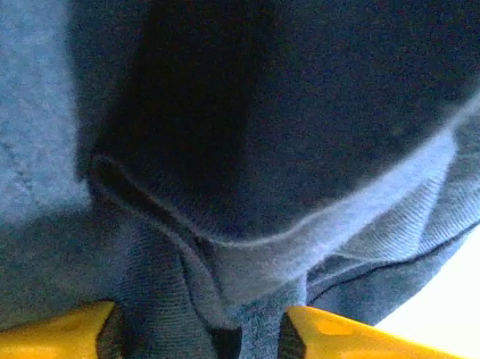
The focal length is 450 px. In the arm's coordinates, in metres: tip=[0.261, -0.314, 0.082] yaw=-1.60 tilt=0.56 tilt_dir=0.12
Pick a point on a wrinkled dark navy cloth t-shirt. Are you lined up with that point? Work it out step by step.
Wrinkled dark navy cloth t-shirt: pixel (66, 117)
Going straight down, the gripper lands at: (201, 327)
Error right in the image ~ -0.017 m
Error up in the image ~ 0.038 m
Image right, in the arm's axes = (cos(yaw), sin(yaw)) = (cos(-1.60), sin(-1.60)) = (-0.029, -1.000)
Image up, in the arm's axes = (-sin(yaw), cos(yaw)) = (1.000, -0.029)
Move = error right * image right + error up * image up = -0.017 * (-0.029, -1.000) + 0.038 * (1.000, -0.029) = (0.038, 0.016) m
Goal = tip + move = (0.261, -0.314) + (0.038, 0.016) = (0.299, -0.298) m
Length of the move = sqrt(0.038**2 + 0.016**2) = 0.041 m
Lined up (within 0.02 m)? 0.041 >= 0.02, so no
